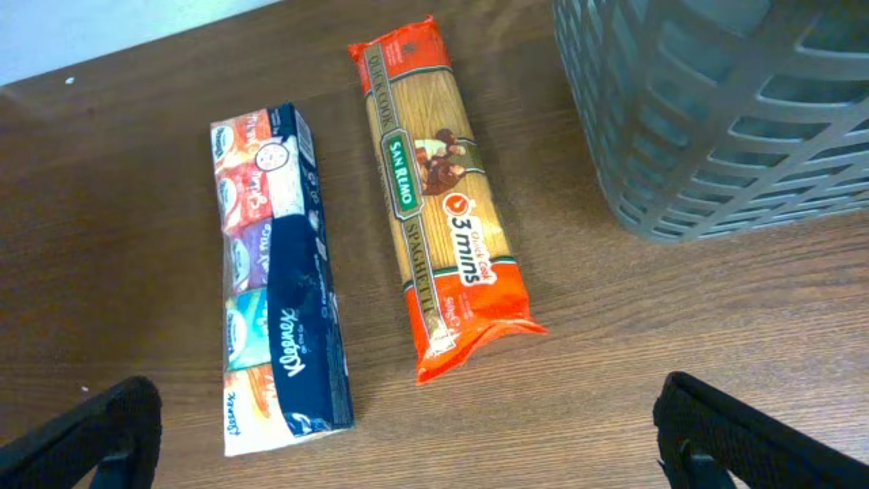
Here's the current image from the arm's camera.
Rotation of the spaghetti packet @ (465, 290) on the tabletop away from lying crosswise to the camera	77°
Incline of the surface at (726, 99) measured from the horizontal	82°
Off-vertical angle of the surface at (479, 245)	73°
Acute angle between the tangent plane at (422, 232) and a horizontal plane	8°
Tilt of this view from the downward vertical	22°
